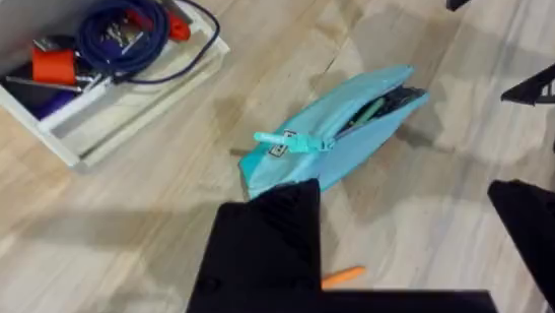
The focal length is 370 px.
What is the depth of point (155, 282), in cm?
34.3
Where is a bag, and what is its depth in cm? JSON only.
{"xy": [332, 135], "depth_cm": 34.1}
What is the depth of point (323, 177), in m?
0.375
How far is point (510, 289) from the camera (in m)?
0.507
